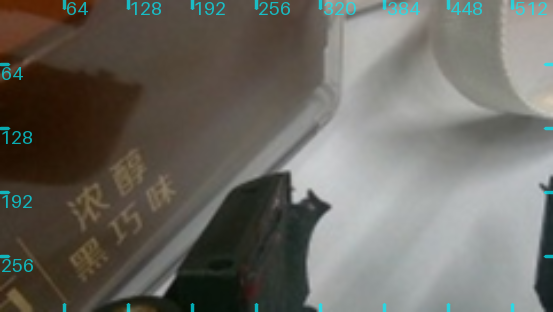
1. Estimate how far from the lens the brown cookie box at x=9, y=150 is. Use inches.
3.3
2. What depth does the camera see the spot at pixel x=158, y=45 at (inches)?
3.9
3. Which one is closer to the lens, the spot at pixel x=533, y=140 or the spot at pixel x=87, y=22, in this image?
spot at pixel x=87, y=22
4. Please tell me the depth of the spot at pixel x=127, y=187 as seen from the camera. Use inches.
4.2
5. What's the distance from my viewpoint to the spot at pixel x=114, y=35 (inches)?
3.6
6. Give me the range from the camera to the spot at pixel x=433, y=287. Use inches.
4.8
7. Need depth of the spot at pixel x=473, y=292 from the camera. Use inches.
4.7
